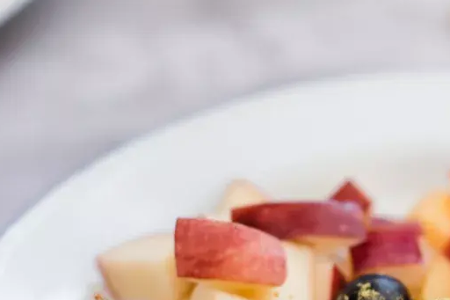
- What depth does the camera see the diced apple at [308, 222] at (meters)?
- 0.361 meters
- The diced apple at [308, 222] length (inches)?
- 1.0 inches
